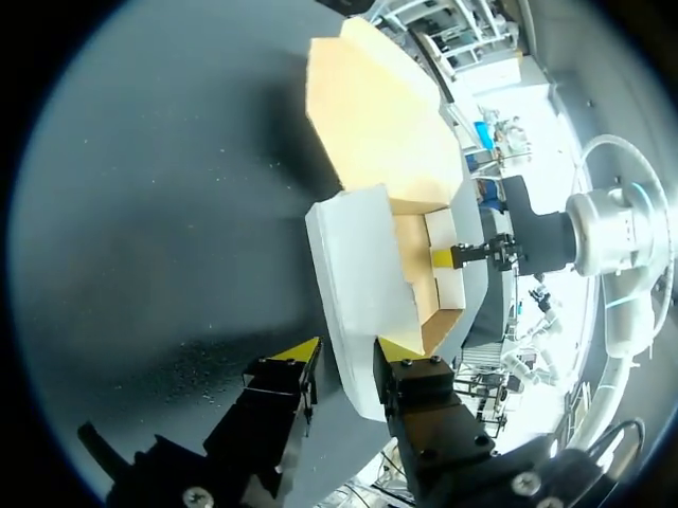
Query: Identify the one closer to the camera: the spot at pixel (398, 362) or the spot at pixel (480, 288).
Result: the spot at pixel (398, 362)
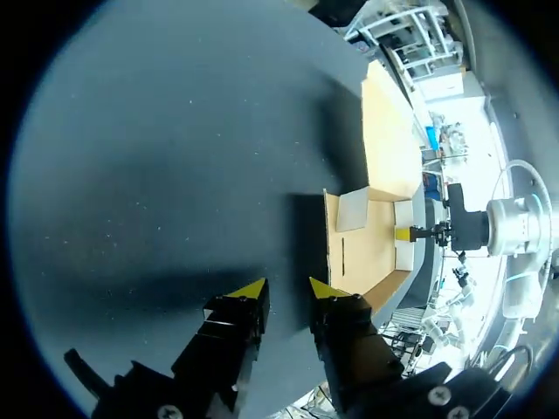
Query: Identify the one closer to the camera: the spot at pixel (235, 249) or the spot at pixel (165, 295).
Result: the spot at pixel (165, 295)
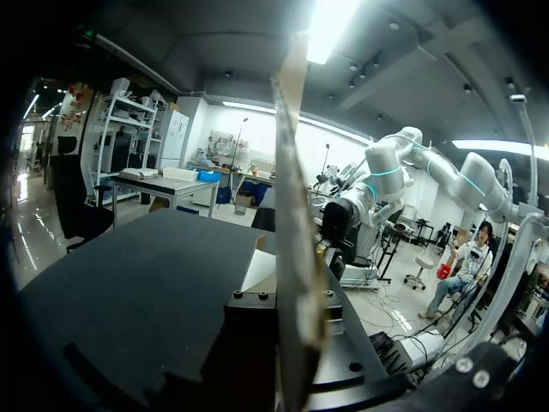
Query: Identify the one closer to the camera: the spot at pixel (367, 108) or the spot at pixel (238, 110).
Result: the spot at pixel (367, 108)
